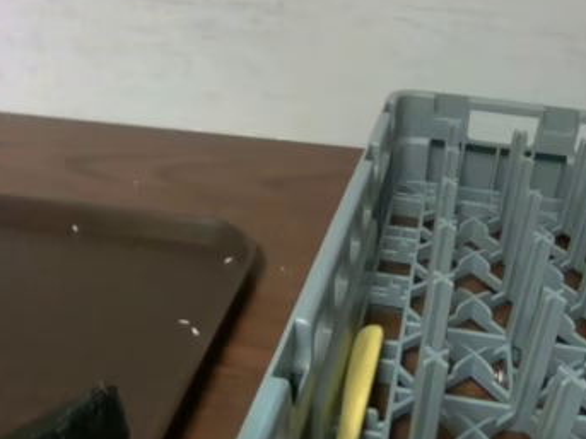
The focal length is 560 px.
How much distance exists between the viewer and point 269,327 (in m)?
0.365

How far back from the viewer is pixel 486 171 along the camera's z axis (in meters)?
0.487

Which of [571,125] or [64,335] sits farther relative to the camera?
[571,125]

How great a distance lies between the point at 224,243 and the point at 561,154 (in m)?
0.295

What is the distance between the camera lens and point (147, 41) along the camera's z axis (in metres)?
0.612

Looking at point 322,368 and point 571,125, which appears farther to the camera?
point 571,125

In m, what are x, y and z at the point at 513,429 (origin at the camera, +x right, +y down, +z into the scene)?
(0.116, 0.112, 0.276)

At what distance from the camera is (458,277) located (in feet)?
1.260

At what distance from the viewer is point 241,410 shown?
1.003 ft

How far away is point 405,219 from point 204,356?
0.215m

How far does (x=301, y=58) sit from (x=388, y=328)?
1.102 ft

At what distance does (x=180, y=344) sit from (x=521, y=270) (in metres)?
0.223

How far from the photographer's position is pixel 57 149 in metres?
0.607

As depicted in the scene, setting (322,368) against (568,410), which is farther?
(322,368)

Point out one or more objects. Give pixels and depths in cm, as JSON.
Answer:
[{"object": "pale yellow spoon", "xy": [347, 426], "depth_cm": 26.2}]

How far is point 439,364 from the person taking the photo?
0.670 ft

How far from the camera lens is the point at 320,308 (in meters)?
0.231

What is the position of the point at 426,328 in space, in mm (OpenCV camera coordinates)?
(65, 53, 261)
